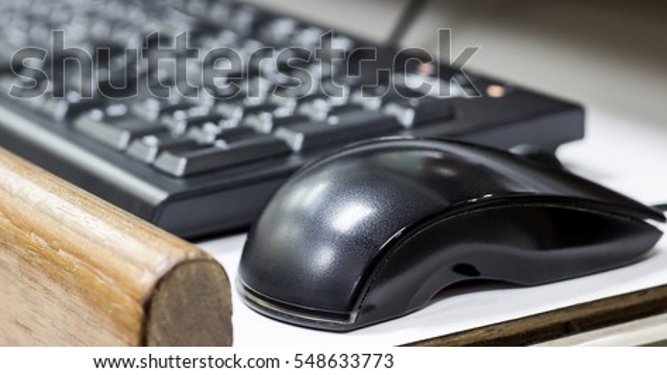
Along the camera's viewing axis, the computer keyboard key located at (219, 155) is 0.544 m out.
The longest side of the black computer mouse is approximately 0.103 m.
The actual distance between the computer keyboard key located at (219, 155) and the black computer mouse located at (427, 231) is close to 0.081 m.
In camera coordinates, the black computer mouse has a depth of 0.483 m.
